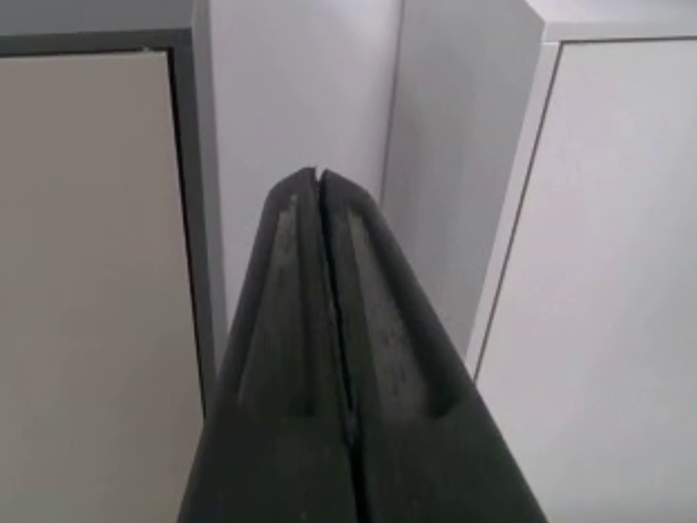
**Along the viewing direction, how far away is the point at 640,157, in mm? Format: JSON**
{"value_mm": 459}

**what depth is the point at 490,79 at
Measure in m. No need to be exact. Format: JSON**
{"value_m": 0.48}

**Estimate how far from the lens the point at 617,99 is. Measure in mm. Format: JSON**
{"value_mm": 426}

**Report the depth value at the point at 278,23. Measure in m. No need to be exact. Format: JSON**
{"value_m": 0.68}

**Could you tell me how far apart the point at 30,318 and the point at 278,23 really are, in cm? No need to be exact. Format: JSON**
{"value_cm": 37}

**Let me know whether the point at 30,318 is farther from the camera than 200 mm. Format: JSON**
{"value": true}

